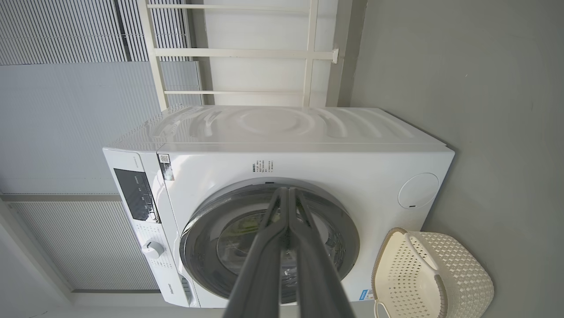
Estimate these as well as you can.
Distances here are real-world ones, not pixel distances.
How far do you reckon pixel (416, 291) is from pixel (293, 152)? Around 53.4 centimeters.
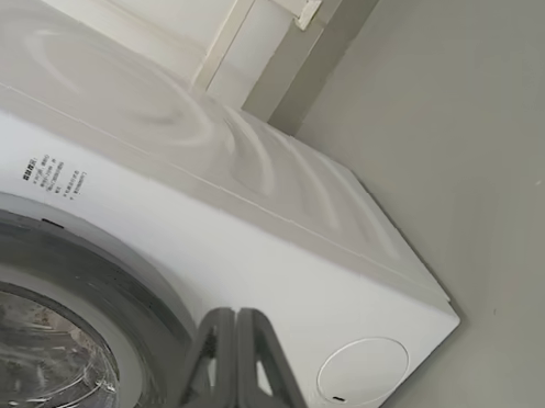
How far do you reckon pixel (442, 310) is from pixel (167, 4)? Around 82.9 centimeters.
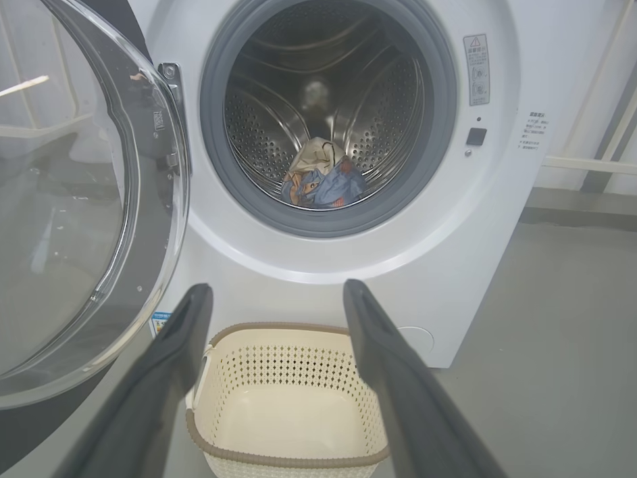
How far do you reckon pixel (401, 187) is from pixel (457, 370)? Around 41.4 centimeters.
